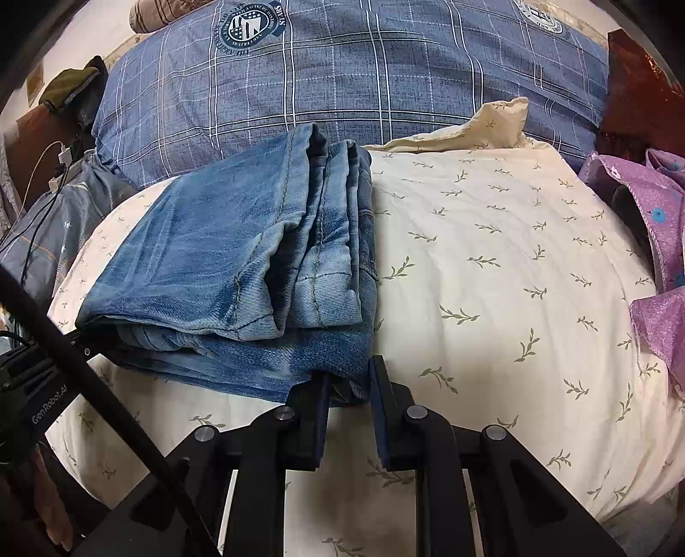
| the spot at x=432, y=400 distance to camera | 126 mm |
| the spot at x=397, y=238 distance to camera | 204 mm |
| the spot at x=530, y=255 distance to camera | 186 mm |
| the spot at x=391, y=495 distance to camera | 97 mm |
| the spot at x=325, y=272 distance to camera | 112 mm |
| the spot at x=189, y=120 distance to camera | 365 mm |
